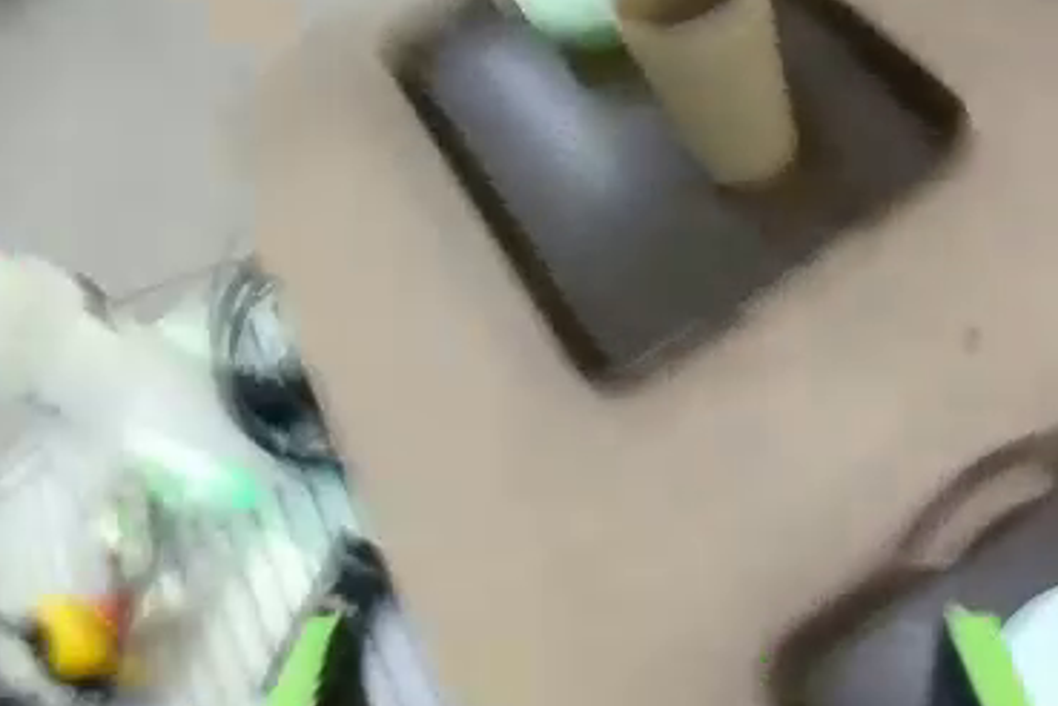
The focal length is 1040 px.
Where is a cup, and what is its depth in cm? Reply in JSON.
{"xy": [715, 101], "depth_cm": 56.4}
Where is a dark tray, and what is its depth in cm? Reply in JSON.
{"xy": [637, 259], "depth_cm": 64.7}
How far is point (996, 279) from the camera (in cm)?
56.9
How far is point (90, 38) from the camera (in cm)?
261.9
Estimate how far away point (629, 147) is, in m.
0.687
